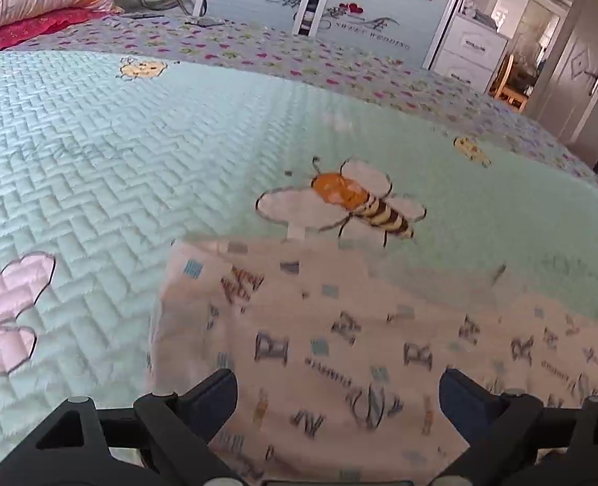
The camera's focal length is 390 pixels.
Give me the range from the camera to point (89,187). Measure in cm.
28.9 cm.
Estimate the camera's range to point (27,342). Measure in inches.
6.7 in.
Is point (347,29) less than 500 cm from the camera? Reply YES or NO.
YES.
